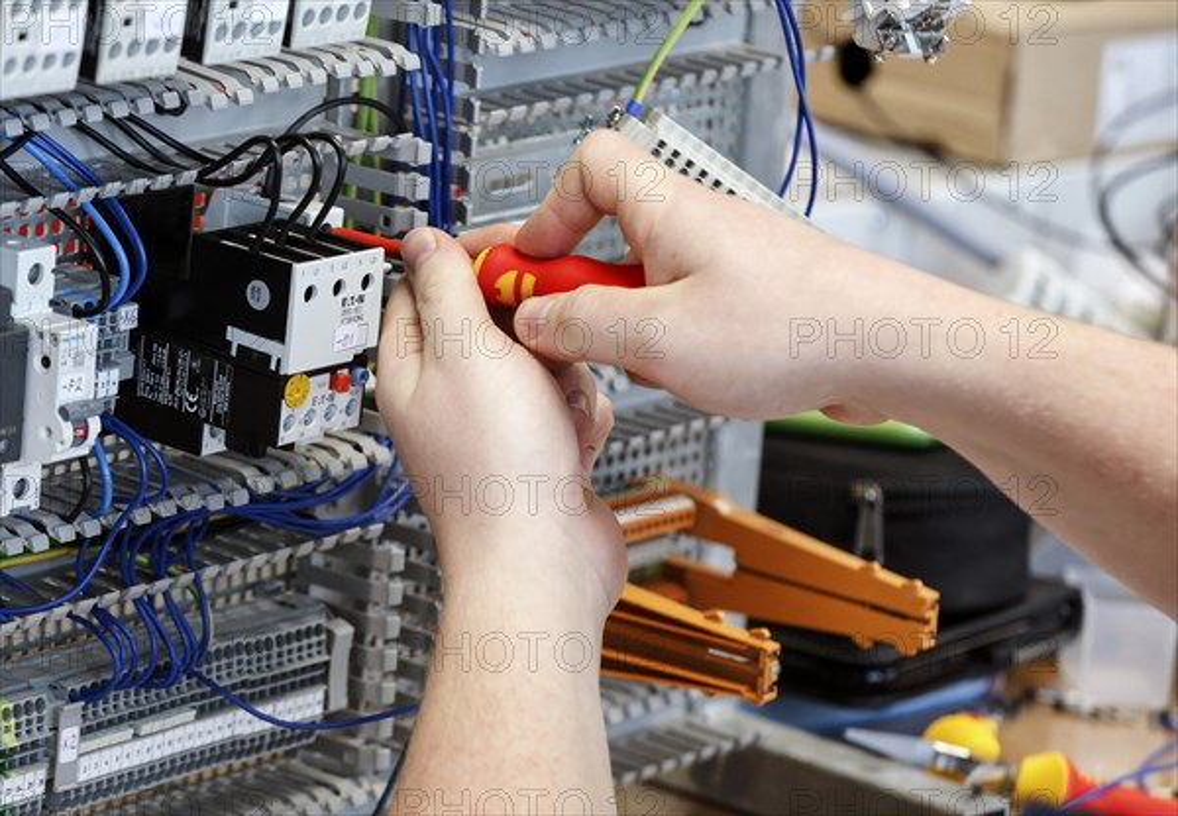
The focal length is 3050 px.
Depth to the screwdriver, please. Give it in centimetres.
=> 123 cm
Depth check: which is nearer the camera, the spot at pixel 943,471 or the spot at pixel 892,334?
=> the spot at pixel 892,334
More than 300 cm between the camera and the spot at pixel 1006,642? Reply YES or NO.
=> NO
